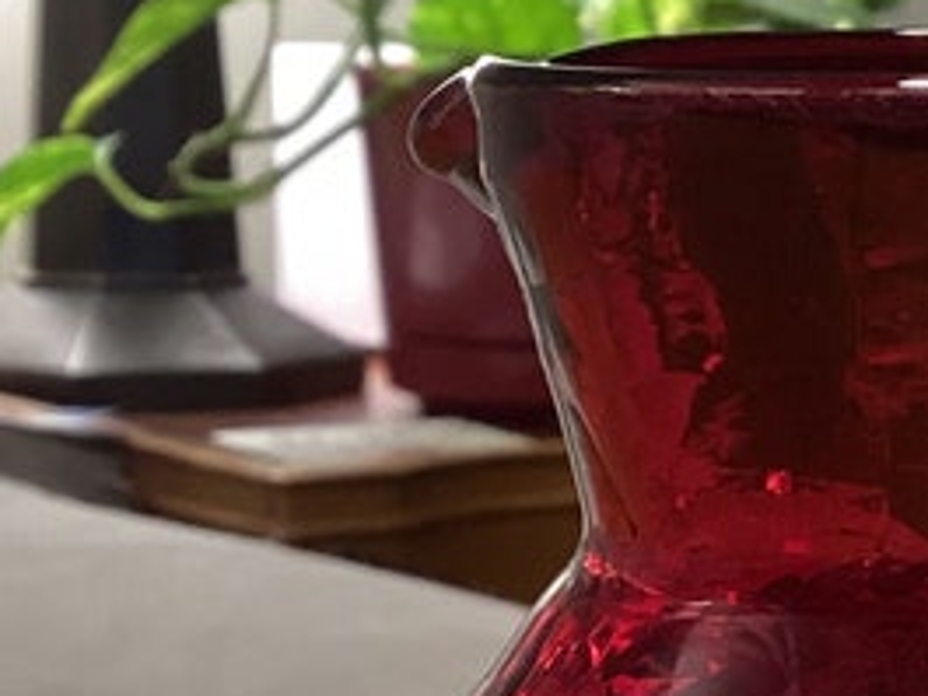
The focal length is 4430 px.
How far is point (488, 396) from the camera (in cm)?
128.1
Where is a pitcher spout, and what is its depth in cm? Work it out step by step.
Position in the image: (449, 138)
Edges: (442, 82), (488, 215)
Span in pixels = sqrt((488 - 442)^2 + (215 - 82)^2) = 141 px
True span: about 1.1 cm
Depth = focal length * true span / span in pixels = 4430 * 1.1 / 141 = 34.6 cm
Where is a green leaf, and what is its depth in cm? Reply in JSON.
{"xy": [201, 1], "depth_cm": 120.1}
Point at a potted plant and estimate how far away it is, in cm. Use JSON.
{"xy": [471, 8], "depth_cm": 119.8}
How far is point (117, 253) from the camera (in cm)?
132.7
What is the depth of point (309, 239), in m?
1.650
